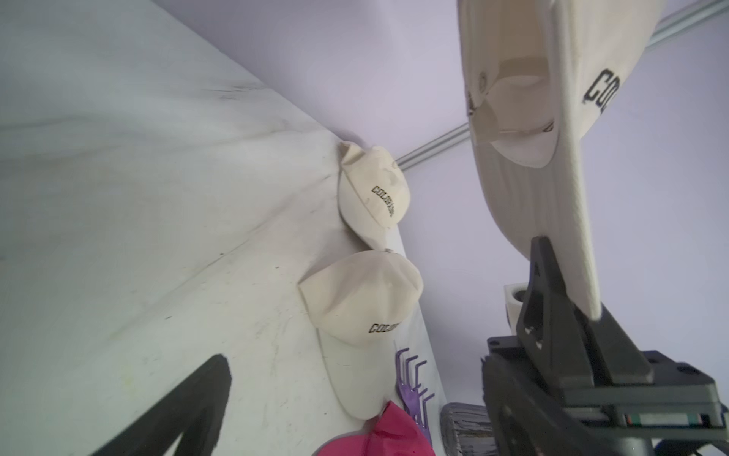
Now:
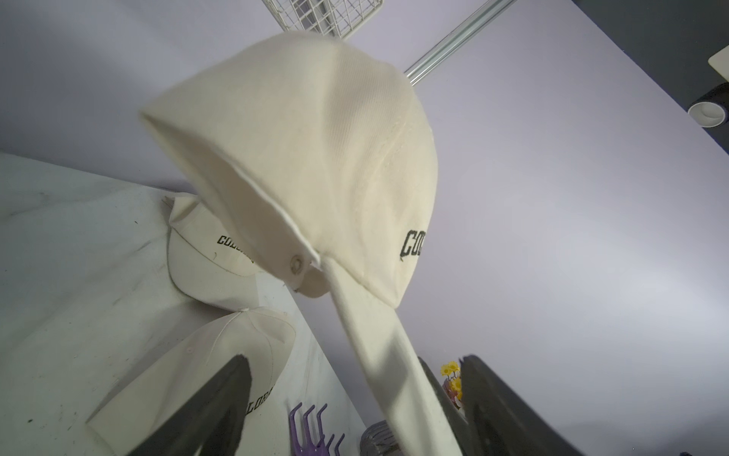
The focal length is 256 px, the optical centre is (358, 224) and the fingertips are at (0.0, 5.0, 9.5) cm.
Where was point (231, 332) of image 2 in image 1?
[384, 263]
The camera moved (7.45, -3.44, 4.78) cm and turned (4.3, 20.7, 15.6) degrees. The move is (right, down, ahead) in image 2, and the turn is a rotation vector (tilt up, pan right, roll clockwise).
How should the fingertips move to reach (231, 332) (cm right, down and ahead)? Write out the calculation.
In image 1: (384, 263)
Lens distortion: small
Corrected for the turn = (384, 263) rotated by (-4.3, -20.7, -15.6) degrees = (304, 288)
Shift in x = 304 − 231 = 73 px
Pixels from centre = 304 − 358 = -54 px
Depth = (focal length × move right − pixels from centre × move ahead) / shift = (256 × 7.45 − (-54) × 4.78) / 73 = (1907.2 − (-258.12)) / 73 = 2165.32 / 73 = 29.7 cm
Right of the camera ≈ -14.8 cm
Down from the camera ≈ 11.7 cm
From the fingertips = (right, down, depth) − fingertips = (-14.8, 11.7, 29.7) − (0.0, 5.0, 9.5) = (-14.8, 6.7, 20.2) cm
If I closed now, would that point be between the fingertips? no
